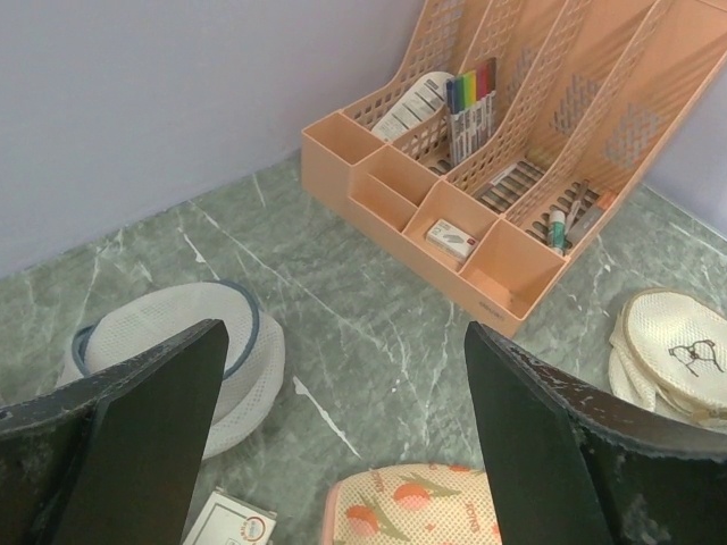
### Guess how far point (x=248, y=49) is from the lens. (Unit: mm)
530

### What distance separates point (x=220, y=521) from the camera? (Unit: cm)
36.3

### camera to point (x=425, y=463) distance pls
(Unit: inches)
16.7

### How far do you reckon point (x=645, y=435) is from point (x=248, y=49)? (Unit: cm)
55.8

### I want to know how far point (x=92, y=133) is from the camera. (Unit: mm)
478

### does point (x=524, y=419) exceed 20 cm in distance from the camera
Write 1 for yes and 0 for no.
0

